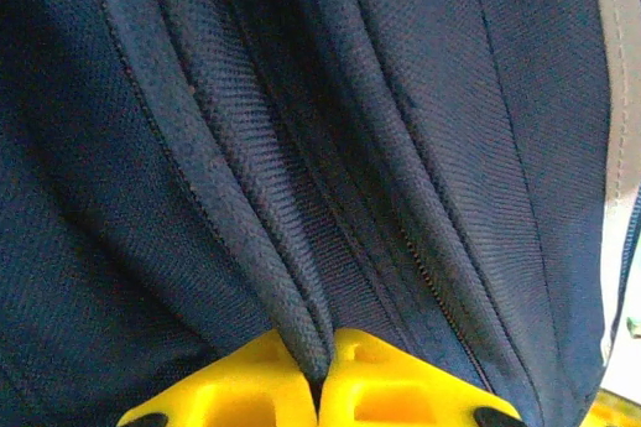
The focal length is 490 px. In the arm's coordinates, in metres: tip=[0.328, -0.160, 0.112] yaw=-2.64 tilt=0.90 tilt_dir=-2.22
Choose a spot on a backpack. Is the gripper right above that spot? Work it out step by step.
Backpack: at (228, 110)
Going straight down, the gripper lands at: (243, 322)
Error right in the picture: about -0.021 m
Error up in the picture: about 0.047 m
Picture right, in the arm's axes = (cos(yaw), sin(yaw)) = (cos(-2.64), sin(-2.64)) = (-0.877, -0.481)
Picture up, in the arm's axes = (-sin(yaw), cos(yaw)) = (0.481, -0.877)
Move = error right * picture right + error up * picture up = -0.021 * (-0.877, -0.481) + 0.047 * (0.481, -0.877) = (0.041, -0.031) m
Target = tip + move = (0.328, -0.160) + (0.041, -0.031) = (0.369, -0.191) m
Distance to move = sqrt(0.041^2 + (-0.031)^2) = 0.051 m
Lined up (within 0.02 m)? 0.051 >= 0.02, so no
